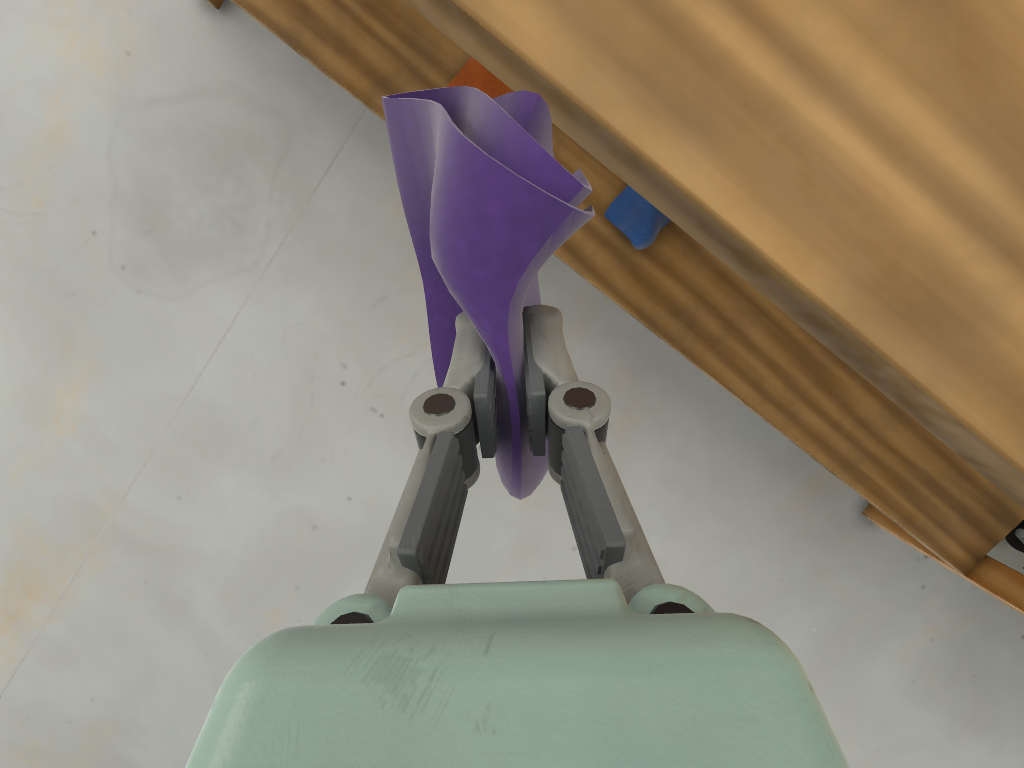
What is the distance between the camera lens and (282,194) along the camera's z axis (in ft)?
3.479

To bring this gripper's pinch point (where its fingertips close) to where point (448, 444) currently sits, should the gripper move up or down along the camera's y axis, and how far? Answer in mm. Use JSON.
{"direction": "down", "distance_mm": 20}

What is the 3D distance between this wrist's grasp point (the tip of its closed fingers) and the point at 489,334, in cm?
2.8

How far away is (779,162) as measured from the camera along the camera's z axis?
0.194 meters

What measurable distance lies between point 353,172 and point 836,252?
110.3 centimetres

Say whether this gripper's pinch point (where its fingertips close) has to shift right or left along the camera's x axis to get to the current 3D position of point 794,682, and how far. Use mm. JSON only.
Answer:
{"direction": "right", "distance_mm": 31}

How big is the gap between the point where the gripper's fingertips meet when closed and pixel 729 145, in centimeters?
15.2

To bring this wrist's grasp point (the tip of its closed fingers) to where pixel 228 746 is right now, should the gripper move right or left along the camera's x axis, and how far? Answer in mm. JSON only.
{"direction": "left", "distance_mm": 29}

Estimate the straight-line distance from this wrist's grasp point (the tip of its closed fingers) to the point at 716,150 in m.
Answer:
0.147

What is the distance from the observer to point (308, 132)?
1034 mm

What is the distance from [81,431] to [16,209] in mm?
584

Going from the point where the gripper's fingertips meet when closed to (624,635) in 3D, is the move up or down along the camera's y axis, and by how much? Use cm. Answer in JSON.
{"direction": "down", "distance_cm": 3.7}

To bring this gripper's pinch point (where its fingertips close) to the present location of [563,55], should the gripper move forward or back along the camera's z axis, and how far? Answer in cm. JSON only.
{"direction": "forward", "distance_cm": 5.2}

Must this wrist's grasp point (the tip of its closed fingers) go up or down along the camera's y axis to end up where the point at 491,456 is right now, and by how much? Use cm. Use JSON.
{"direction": "down", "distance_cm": 2.7}

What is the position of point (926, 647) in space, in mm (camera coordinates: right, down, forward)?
(1194, 759, 1233)

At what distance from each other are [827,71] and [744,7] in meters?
0.046

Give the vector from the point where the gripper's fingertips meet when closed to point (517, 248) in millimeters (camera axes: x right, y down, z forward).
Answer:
(2, -25, -37)

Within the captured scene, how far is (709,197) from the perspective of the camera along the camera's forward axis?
19.7 cm

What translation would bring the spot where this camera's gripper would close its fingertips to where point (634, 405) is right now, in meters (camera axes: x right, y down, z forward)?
(0.324, 0.064, 0.995)

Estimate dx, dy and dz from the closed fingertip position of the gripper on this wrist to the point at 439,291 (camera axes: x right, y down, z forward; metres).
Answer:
(-0.026, -0.027, 0.021)
